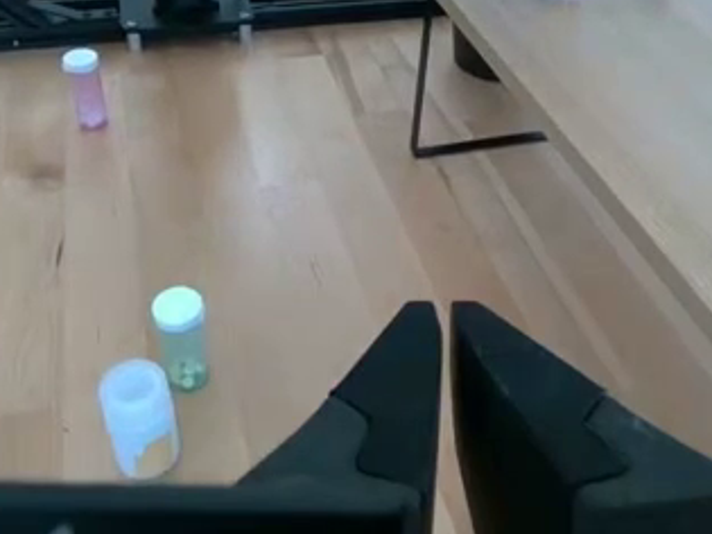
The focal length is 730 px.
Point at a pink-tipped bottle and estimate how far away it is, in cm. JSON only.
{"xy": [80, 59], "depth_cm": 56.7}
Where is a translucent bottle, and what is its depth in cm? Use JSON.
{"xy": [179, 302], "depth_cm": 38.8}
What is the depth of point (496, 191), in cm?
57.7
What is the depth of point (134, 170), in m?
0.570
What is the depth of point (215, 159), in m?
0.587
